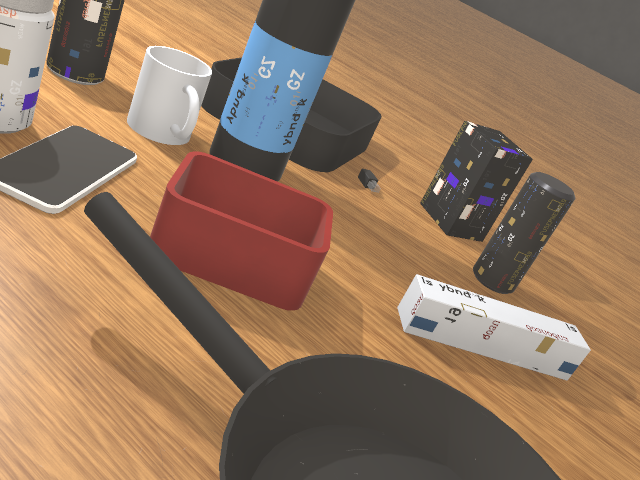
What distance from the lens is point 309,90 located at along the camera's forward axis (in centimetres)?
70.0

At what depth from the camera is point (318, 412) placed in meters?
0.45

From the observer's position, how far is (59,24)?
2.430 ft

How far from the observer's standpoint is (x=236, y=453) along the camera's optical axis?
1.203ft

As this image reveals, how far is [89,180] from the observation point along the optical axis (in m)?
0.59

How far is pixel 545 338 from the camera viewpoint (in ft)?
2.01

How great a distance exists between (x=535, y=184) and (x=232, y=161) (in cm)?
32.3

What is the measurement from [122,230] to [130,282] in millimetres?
79

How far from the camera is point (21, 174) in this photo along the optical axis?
1.816 feet

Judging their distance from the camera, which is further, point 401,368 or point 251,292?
point 251,292

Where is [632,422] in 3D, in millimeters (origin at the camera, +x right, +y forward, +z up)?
(294, 626, -172)

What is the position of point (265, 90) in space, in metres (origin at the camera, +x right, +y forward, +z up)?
(-0.056, 0.686, 0.154)

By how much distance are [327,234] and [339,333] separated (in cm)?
8.4

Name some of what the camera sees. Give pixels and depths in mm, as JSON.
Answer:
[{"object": "mug", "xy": [168, 95], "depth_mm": 700}]

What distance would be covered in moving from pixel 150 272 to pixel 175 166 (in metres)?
0.28

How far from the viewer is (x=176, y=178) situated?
1.772 ft

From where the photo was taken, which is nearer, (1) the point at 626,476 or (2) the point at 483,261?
(1) the point at 626,476
